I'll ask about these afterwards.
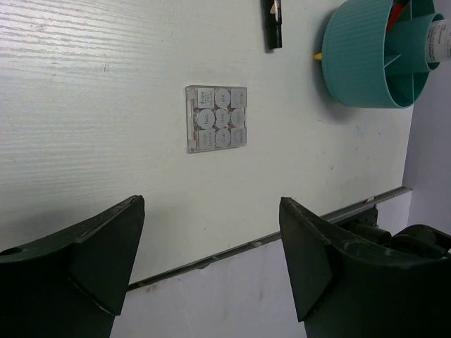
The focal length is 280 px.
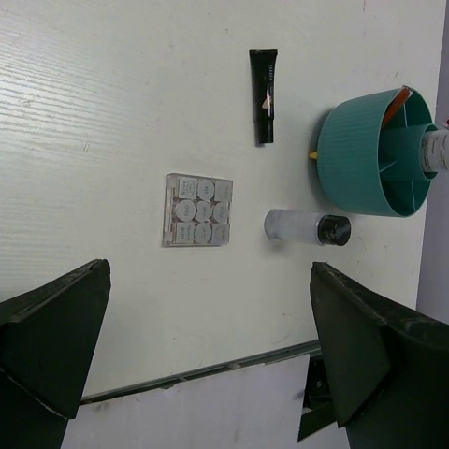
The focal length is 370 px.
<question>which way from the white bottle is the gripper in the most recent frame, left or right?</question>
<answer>left</answer>
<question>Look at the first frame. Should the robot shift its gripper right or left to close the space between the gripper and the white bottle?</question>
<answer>right</answer>
